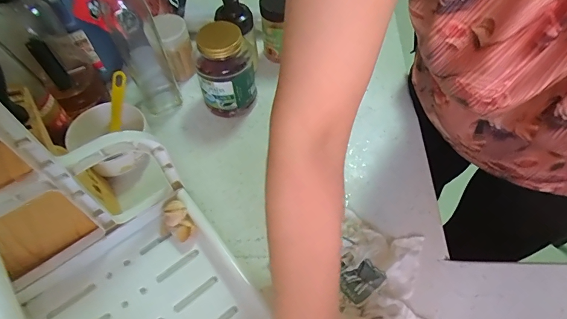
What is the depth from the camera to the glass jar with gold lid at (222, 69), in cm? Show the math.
Opposite edges: (218, 21), (231, 117)
Physical size across the line of sight ≈ 14.3 cm
Size in the image = √((231 − 218)² + (117 − 21)²) = 97 px
Focal length ≈ 360 px
Depth = focal length × physical size ÷ size in the image = 360 × 14.3 ÷ 97 = 53.1 cm
